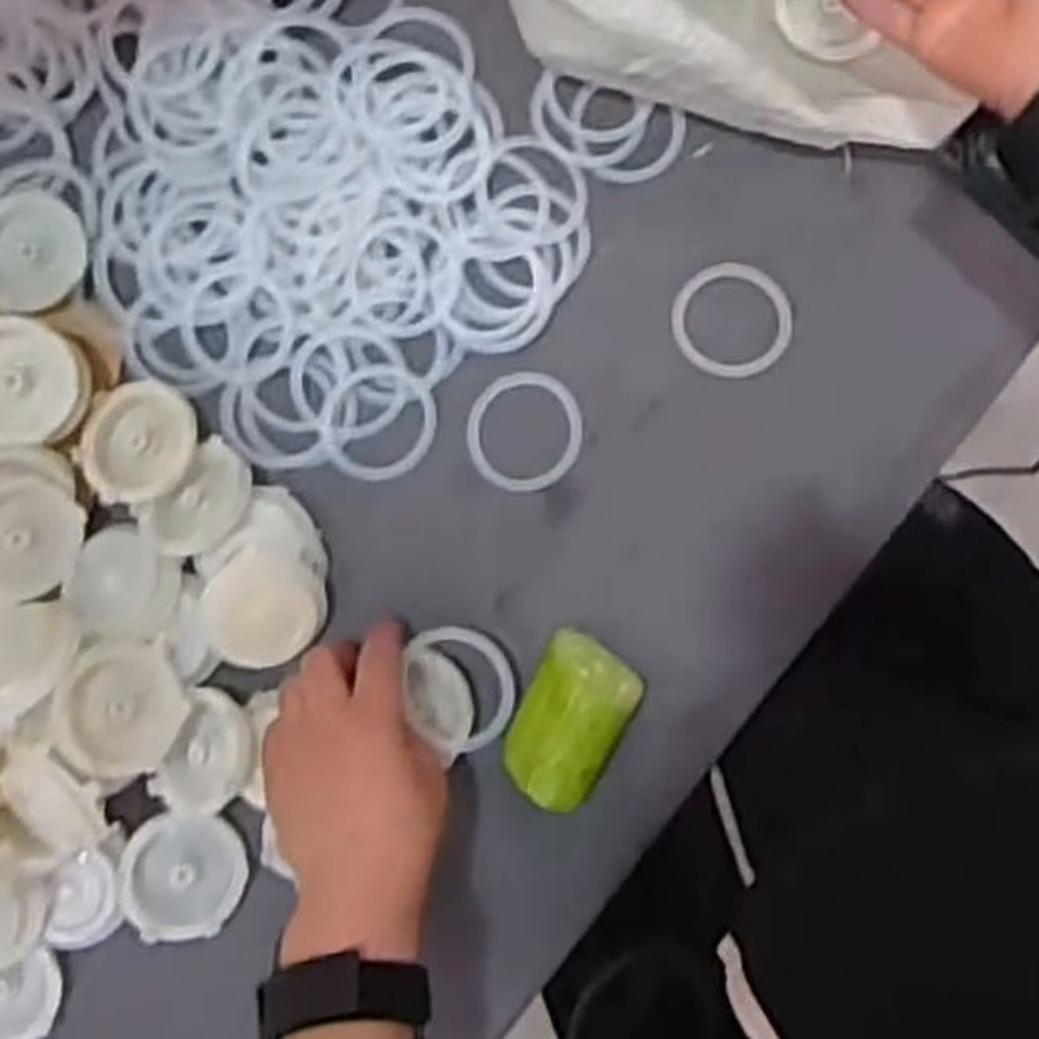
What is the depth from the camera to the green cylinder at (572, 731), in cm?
56.5
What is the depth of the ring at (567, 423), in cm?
59.2
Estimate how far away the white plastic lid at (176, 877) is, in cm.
56.9
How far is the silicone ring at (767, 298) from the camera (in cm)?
59.2
